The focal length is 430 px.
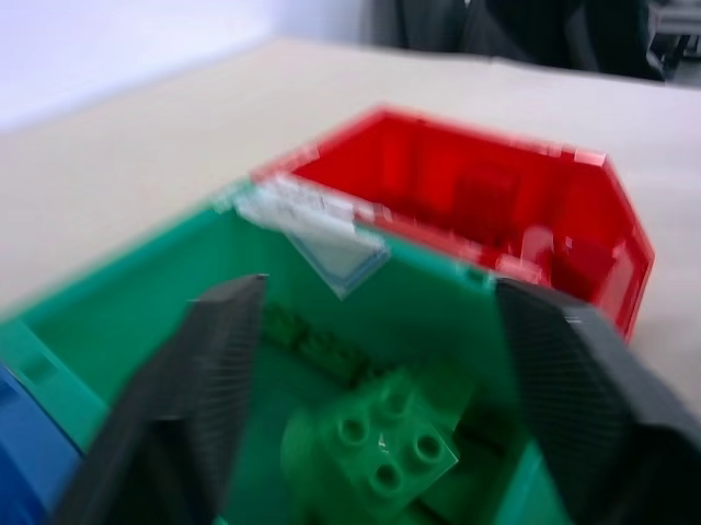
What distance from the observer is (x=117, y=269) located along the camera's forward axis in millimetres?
158

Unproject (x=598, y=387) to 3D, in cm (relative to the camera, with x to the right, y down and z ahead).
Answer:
(3.6, 1.8, 6.3)

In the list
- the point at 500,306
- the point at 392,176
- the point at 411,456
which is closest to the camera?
the point at 500,306

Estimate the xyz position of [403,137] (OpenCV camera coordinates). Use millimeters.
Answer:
(35, -83, 281)

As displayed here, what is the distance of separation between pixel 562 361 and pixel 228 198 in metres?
0.164

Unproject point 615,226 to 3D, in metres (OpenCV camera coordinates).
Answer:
(0.137, -0.019, 0.221)

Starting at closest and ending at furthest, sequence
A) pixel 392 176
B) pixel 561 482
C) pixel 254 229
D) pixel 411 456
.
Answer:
pixel 561 482 → pixel 411 456 → pixel 254 229 → pixel 392 176

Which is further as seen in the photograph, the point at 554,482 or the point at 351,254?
the point at 351,254

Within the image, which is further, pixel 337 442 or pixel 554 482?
pixel 337 442

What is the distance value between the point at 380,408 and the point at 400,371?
26mm

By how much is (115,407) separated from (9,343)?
103 mm

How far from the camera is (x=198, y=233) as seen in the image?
184 mm

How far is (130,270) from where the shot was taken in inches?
6.35

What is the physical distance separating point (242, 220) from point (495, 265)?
11.2 centimetres

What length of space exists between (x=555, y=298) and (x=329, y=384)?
0.446ft

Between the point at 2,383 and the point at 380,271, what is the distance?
129mm

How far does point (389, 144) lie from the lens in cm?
28.8

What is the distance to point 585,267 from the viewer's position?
0.184 m

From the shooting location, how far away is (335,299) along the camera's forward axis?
0.653ft

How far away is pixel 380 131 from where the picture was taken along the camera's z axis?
0.929 feet

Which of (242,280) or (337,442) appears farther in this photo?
(337,442)

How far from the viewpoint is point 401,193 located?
0.300 metres

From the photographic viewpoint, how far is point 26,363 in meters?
0.128
